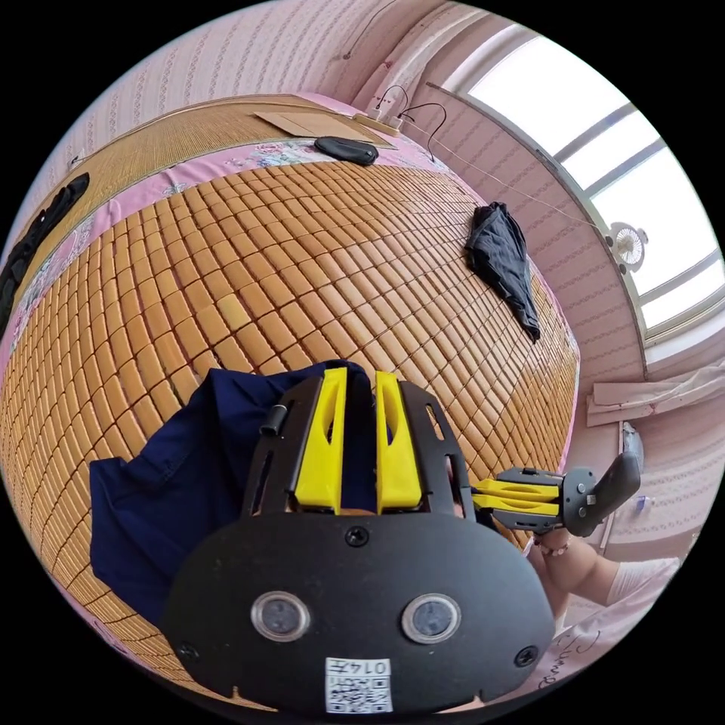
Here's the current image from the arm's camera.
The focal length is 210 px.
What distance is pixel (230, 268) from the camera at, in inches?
Approximately 7.6in
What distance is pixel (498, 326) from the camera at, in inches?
Approximately 14.3in
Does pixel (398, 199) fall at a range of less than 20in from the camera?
Yes
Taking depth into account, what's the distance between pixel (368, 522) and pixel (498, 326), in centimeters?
Approximately 42.7cm
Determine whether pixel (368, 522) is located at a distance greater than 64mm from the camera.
No
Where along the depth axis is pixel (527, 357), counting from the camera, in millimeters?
Approximately 385mm
